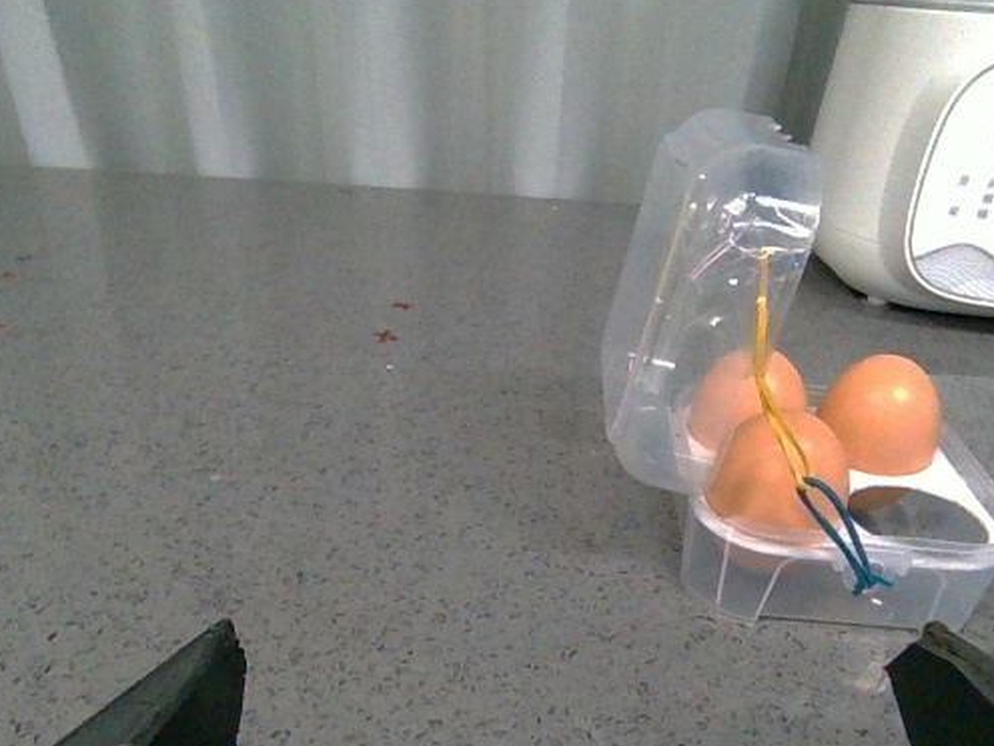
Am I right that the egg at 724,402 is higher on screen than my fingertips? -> yes
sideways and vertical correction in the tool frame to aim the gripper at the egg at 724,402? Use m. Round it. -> right 0.06 m, down 0.04 m
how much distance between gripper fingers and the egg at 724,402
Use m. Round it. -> approx. 0.17 m
